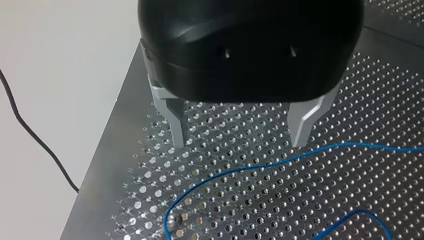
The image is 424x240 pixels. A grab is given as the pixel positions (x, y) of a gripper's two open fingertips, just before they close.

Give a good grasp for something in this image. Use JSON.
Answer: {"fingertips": [[199, 173], [209, 191]]}

